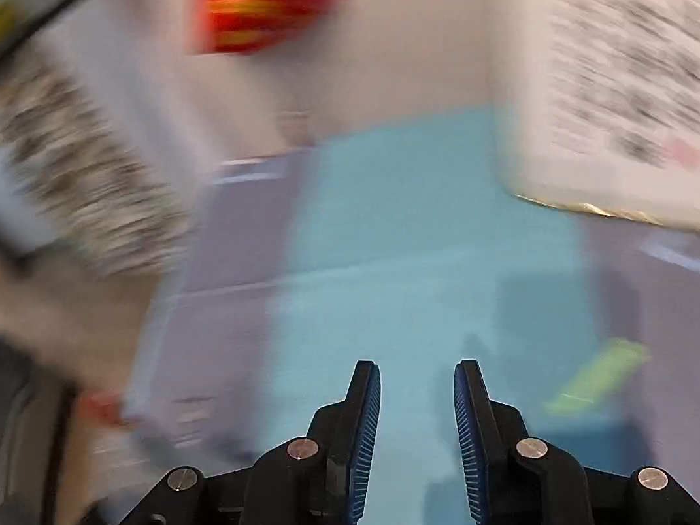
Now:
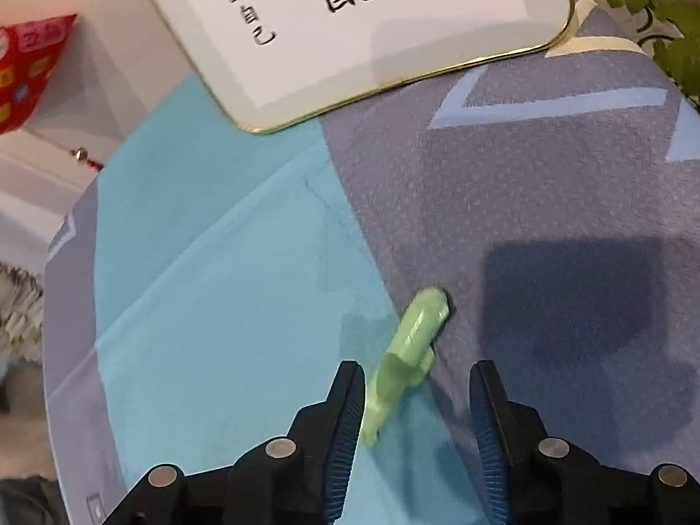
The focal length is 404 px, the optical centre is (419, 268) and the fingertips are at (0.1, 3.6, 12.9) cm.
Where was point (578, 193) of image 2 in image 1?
out of view
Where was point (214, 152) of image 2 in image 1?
[472, 192]
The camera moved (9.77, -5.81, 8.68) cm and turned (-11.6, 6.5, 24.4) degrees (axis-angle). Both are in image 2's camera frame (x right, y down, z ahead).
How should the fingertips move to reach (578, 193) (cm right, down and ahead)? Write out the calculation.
In image 1: out of view, so can't triangulate
Depth by eye ~ 14.6 cm
Right of the camera ~ 6.1 cm
Down from the camera ~ -2.9 cm
From the fingertips = (right, down, depth) - fingertips = (6.1, -2.9, 14.6) - (0.1, 3.6, 12.9) = (6.0, -6.5, 1.7) cm
If I closed now, would that point be between the fingertips? no
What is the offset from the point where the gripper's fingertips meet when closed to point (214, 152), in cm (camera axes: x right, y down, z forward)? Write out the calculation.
In image 1: (472, 192)
Lens distortion: too large to triangulate
Depth by eye ~ 23.2 cm
Right of the camera ~ -13.5 cm
Down from the camera ~ -7.5 cm
From the fingertips = (right, down, depth) - fingertips = (-13.5, -7.5, 23.2) - (0.1, 3.6, 12.9) = (-13.6, -11.1, 10.3) cm
If I closed now, would that point be between the fingertips? no
